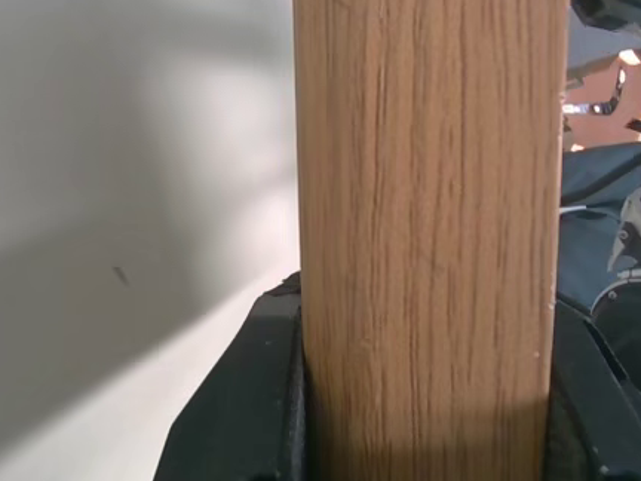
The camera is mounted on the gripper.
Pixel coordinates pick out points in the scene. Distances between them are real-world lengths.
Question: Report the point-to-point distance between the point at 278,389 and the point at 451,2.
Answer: 45 mm

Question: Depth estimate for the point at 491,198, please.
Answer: 62 mm

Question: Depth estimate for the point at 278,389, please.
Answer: 65 mm

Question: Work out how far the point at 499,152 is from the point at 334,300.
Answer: 24 mm

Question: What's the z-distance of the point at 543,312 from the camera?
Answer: 62 mm

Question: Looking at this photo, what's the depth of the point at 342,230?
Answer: 64 mm

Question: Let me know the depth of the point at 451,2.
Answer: 60 mm

